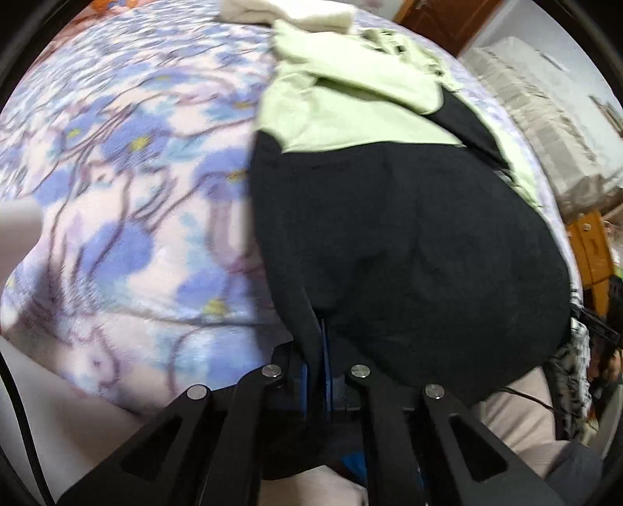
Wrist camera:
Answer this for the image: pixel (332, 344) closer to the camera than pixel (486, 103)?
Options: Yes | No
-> Yes
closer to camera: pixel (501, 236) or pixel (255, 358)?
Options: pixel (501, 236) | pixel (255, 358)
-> pixel (255, 358)
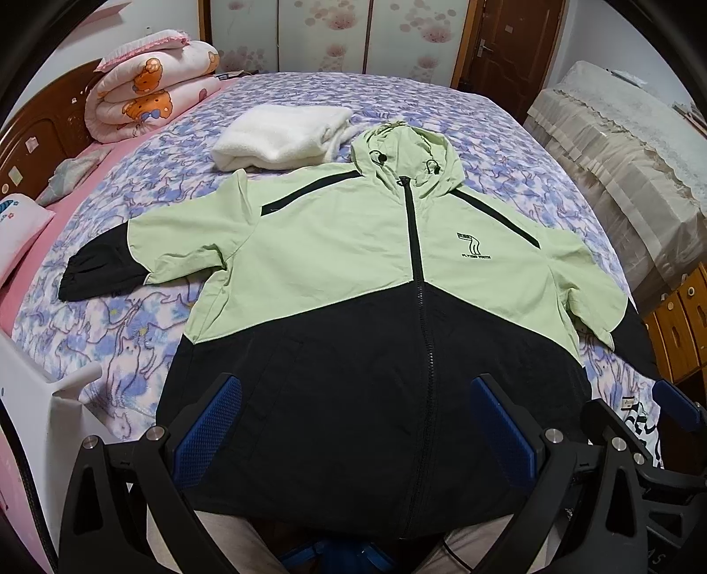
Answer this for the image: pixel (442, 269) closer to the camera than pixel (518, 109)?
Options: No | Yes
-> Yes
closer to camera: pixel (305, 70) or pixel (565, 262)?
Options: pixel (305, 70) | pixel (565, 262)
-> pixel (565, 262)
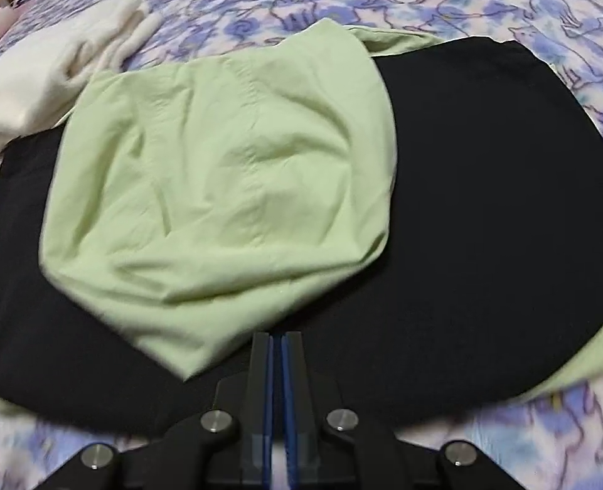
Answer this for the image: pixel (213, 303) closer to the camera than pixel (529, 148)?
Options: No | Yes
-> Yes
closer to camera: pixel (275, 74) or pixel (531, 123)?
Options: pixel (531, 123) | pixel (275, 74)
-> pixel (531, 123)
